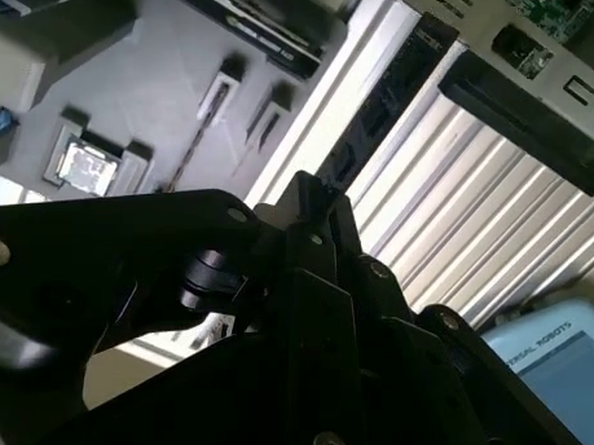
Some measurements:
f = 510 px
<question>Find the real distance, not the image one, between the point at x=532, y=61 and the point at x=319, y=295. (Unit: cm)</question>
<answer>11.9 centimeters</answer>
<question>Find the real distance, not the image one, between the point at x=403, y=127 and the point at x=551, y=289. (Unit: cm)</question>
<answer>19.7 centimeters</answer>
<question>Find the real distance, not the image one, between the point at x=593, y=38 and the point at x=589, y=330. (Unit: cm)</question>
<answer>23.3 centimeters</answer>
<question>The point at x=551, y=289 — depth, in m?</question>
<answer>0.423 meters</answer>
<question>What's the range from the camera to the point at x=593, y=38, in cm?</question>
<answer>29.5 centimeters</answer>
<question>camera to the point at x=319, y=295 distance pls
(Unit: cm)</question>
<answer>9.3 centimeters</answer>
